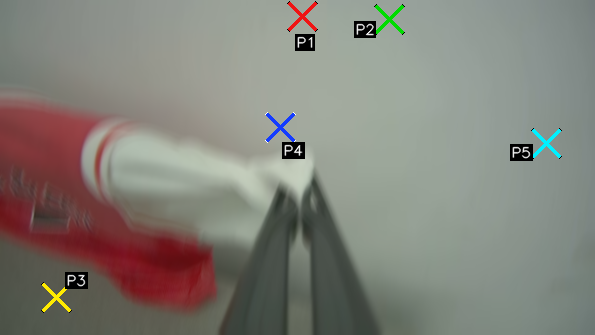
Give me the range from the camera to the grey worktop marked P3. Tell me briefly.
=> Looks like 20.2 centimeters.
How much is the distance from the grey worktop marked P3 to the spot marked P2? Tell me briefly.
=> Approximately 40.4 centimeters.
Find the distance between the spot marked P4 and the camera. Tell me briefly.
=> It's roughly 26.6 centimeters from the lens.
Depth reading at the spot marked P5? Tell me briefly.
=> 23.8 centimeters, roughly.
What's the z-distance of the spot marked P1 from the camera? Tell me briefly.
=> Maybe 20.6 centimeters.
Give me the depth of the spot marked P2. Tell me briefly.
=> 19.9 centimeters or so.
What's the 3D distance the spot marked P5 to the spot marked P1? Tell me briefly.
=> About 29.5 centimeters.
